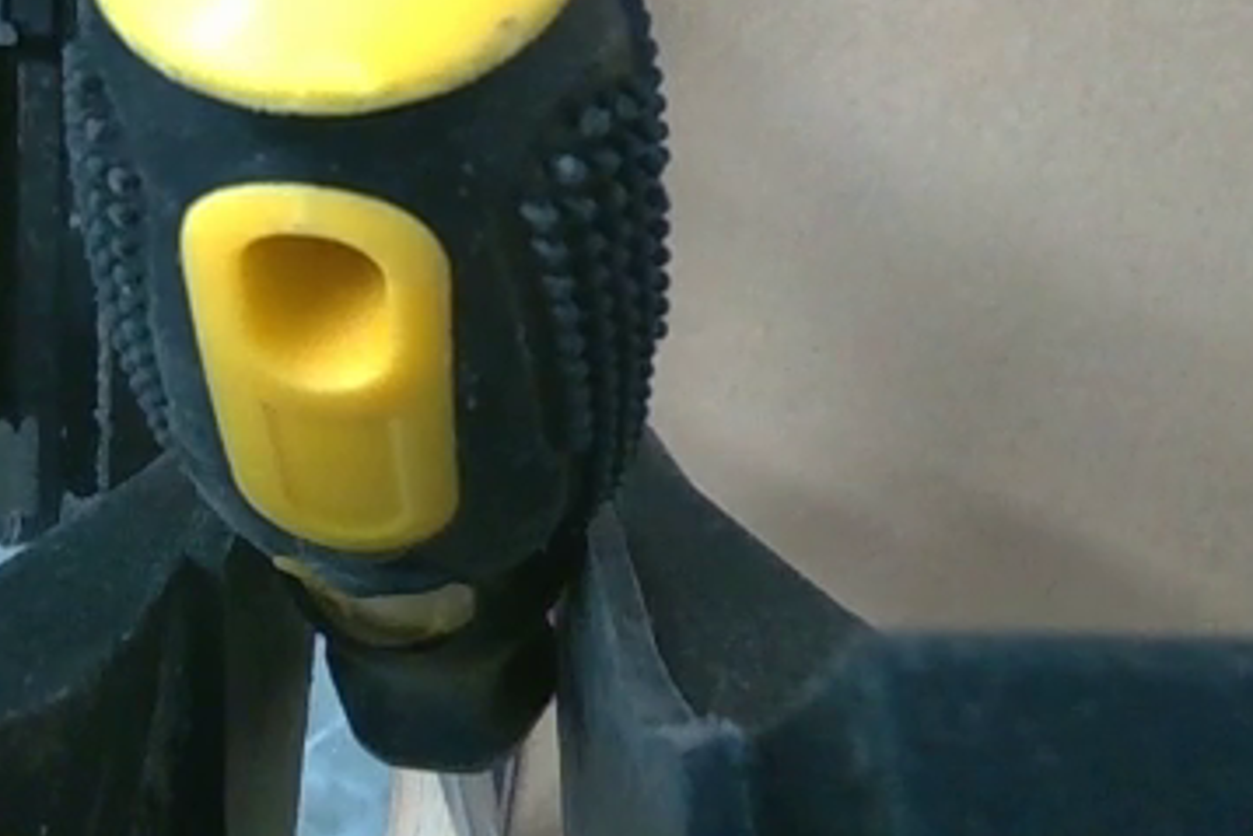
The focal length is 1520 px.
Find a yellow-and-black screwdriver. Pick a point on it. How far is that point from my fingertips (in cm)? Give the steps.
Where the fingertips would meet: pixel (441, 387), depth ≈ 14.9 cm
Yellow-and-black screwdriver: pixel (365, 61), depth ≈ 6.3 cm
Forward = object depth - fingertip depth = 6.3 - 14.9 = -8.6 cm
Right of the fingertips ≈ 0.0 cm
Down from the fingertips ≈ -2.4 cm
Straight-line distance = sqrt(forward^2 + right^2 + down^2) = sqrt((-8.6)^2 + 0.0^2 + (-2.4)^2) = 8.9 cm
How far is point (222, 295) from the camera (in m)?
0.071
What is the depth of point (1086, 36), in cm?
20.4
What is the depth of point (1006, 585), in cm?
20.1
